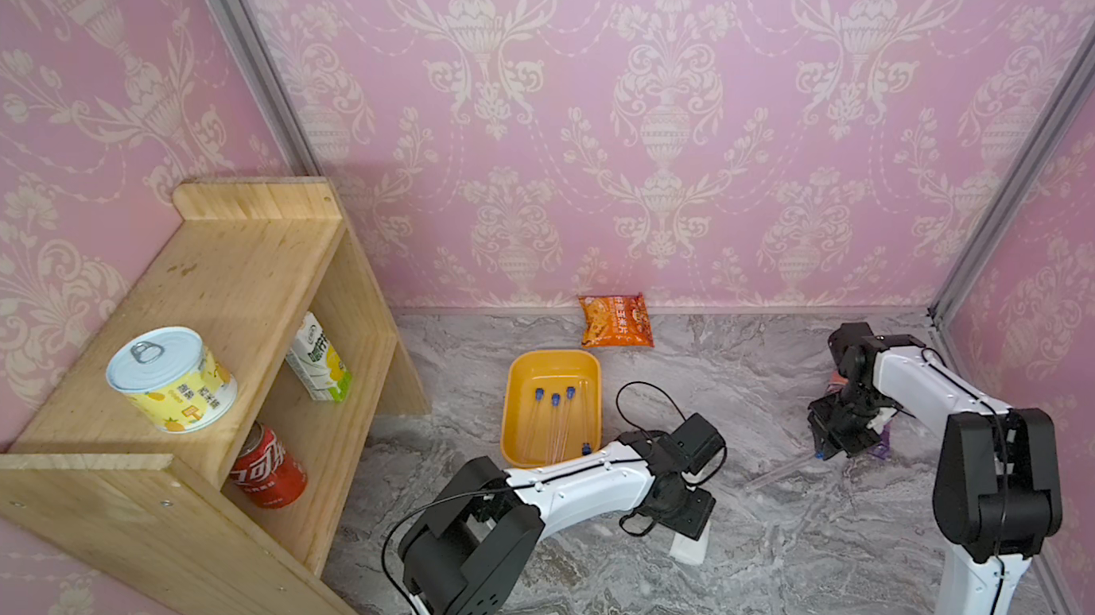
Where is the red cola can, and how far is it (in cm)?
(262, 469), 66.2 cm
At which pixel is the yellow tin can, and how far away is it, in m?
(203, 391), 0.527 m
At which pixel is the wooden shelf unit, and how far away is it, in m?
(203, 446), 0.531 m
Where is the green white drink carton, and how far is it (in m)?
(325, 378), 0.786 m
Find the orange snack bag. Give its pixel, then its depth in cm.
(622, 319), 116.6 cm
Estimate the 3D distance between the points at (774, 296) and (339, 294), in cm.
83.1
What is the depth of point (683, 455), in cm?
72.6
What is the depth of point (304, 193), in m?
0.711
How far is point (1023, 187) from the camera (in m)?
0.998
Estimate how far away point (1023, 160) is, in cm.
97.6
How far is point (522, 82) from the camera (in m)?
0.897
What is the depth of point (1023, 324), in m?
1.024
